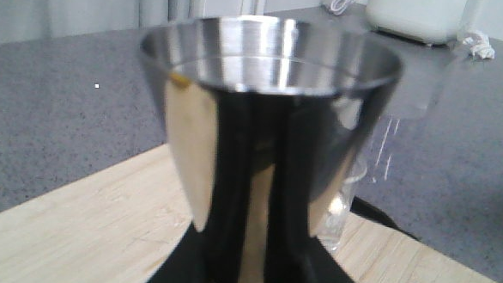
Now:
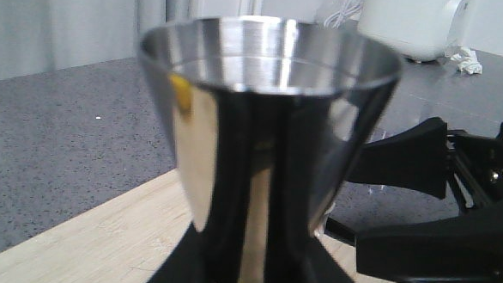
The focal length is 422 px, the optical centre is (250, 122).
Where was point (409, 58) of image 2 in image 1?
[420, 41]
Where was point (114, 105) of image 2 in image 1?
[114, 74]
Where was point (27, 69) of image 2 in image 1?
[21, 35]
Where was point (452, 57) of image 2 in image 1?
[464, 40]
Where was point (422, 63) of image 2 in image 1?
[433, 46]
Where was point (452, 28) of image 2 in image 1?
[466, 10]
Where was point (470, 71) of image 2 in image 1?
[483, 56]
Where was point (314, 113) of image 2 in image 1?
on the gripper
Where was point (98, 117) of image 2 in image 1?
[97, 85]
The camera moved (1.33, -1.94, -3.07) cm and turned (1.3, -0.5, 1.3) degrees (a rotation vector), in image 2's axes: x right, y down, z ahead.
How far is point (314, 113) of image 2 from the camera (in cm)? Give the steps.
In image 1: it moves with the camera, so can't triangulate
Depth by eye ≈ 5.9 cm
